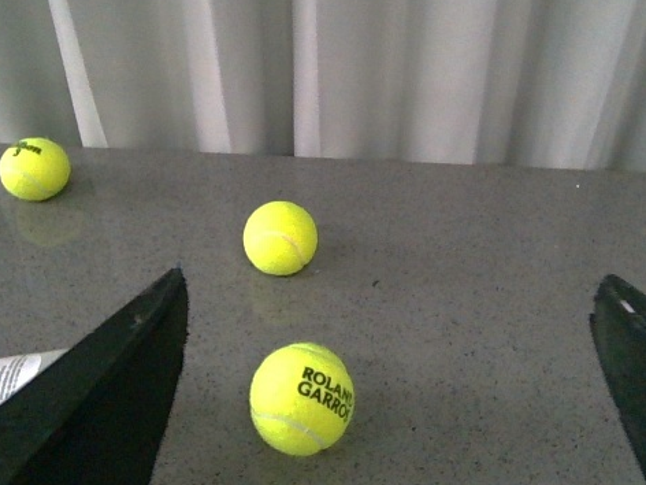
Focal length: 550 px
For the TCP to aim directly at the lettered ball at (303,398), the required in-plane correction is 28 millimeters to the left and 207 millimeters down.
The lettered ball at (303,398) appears at a camera distance of 317 millimeters.
